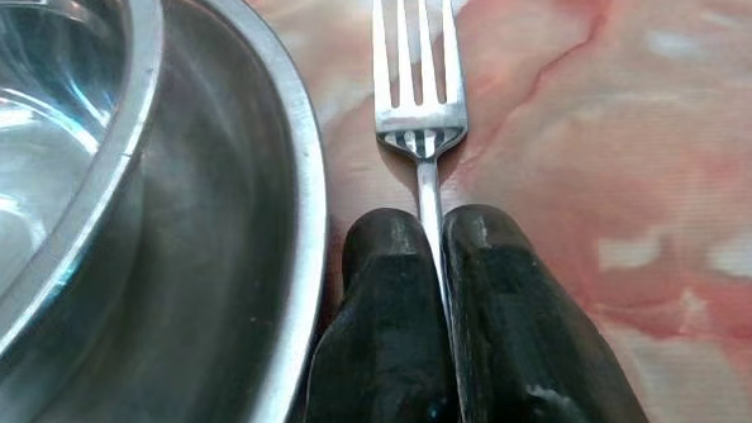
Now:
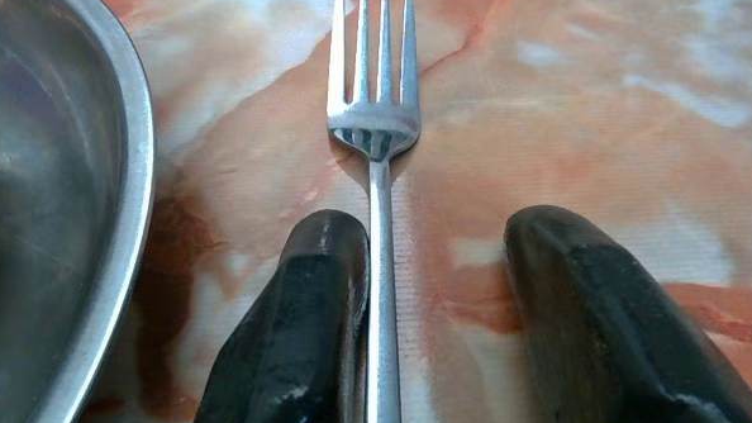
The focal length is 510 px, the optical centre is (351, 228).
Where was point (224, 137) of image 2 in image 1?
[351, 134]
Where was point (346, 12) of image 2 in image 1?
[462, 4]
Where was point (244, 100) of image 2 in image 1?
[367, 96]
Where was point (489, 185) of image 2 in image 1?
[630, 185]
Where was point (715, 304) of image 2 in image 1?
out of view
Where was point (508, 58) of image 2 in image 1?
[638, 50]
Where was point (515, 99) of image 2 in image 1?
[650, 93]
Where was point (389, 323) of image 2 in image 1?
moved
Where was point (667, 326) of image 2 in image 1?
on the gripper
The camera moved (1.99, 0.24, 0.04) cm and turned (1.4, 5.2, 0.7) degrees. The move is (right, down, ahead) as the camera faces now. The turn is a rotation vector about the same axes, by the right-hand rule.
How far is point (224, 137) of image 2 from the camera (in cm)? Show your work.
Same point in image 1: (351, 134)
Lens distortion: small
Corrected for the turn = (351, 134) rotated by (-1.4, -5.2, -0.7) degrees = (304, 147)
Disparity in x = 304 - 224 = 80 px
Pixels from centre = 304 - 351 = -47 px
Depth = (focal length * move right - pixels from centre * move ahead) / disparity = (510 * 1.99 - (-47) * 0.04) / 80 = (1014.9 - (-1.88)) / 80 = 1016.78 / 80 = 12.7 cm
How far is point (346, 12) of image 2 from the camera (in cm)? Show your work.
Same point in image 1: (462, 4)
Lens distortion: small
Corrected for the turn = (462, 4) rotated by (-1.4, -5.2, -0.7) degrees = (411, 21)
Disparity in x = 411 - 346 = 65 px
Pixels from centre = 411 - 351 = 60 px
Depth = (focal length * move right - pixels from centre * move ahead) / disparity = (510 * 1.99 - 60 * 0.04) / 65 = (1014.9 - 2.4) / 65 = 1012.5 / 65 = 15.6 cm
